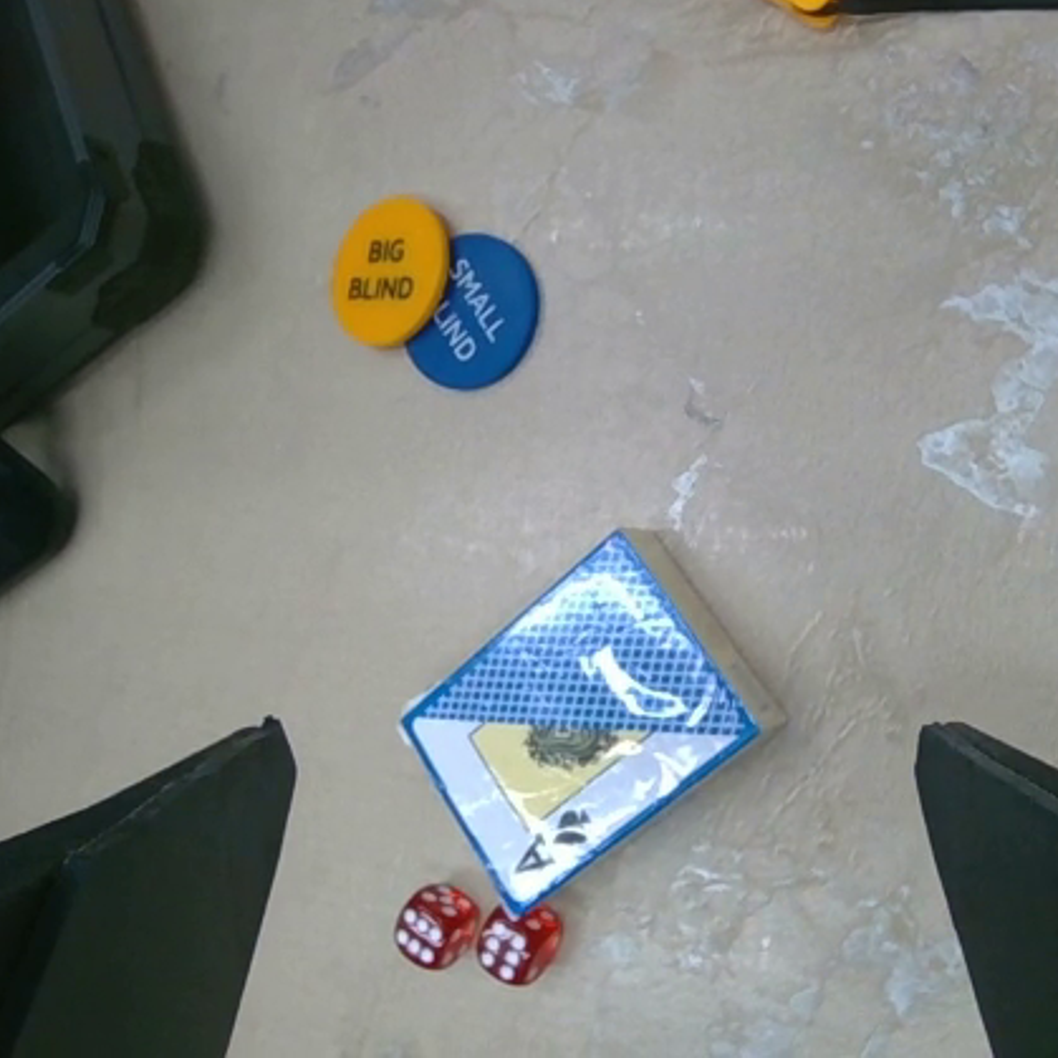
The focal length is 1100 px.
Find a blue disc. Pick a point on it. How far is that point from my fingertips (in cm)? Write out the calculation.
Where the fingertips would meet: at (603, 736), depth ≈ 14.6 cm
Blue disc: at (470, 344), depth ≈ 33.8 cm
Forward = object depth - fingertip depth = 33.8 - 14.6 = 19.2 cm
Right of the fingertips ≈ -4.4 cm
Down from the fingertips ≈ -7.3 cm
Straight-line distance = sqrt(forward^2 + right^2 + down^2) = sqrt(19.2^2 + (-4.4)^2 + (-7.3)^2) = 21.0 cm
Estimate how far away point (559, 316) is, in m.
0.330
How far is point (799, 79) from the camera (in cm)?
30.3
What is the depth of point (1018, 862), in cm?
11.0
